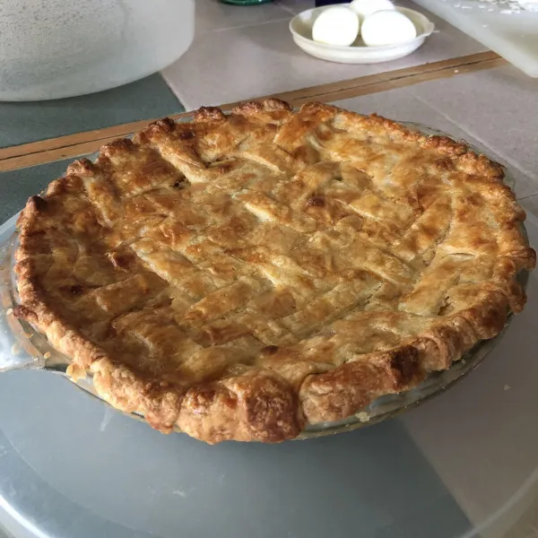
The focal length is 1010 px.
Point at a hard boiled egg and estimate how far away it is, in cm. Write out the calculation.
Location: (387, 29)
Opposite edges: (360, 30), (415, 28)
Span in pixels = sqrt((415 - 360)^2 + (30 - 28)^2) = 55 px
Actual span: about 4.8 cm
Distance = focal length * actual span / span in pixels = 1010 * 4.8 / 55 = 88.1 cm
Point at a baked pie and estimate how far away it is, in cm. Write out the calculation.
Location: (270, 267)
Opposite edges: (19, 289), (524, 242)
Span in pixels = sqrt((524 - 19)^2 + (289 - 242)^2) = 507 px
Actual span: about 28.8 cm
Distance = focal length * actual span / span in pixels = 1010 * 28.8 / 507 = 57.4 cm
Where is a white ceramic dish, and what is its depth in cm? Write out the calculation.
Location: (358, 47)
Opposite edges: (293, 39), (424, 40)
Span in pixels = sqrt((424 - 293)^2 + (40 - 39)^2) = 131 px
Actual span: about 11.5 cm
Distance = focal length * actual span / span in pixels = 1010 * 11.5 / 131 = 88.7 cm
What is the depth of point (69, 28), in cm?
76.5
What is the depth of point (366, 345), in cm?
52.6
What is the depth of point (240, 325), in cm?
54.4
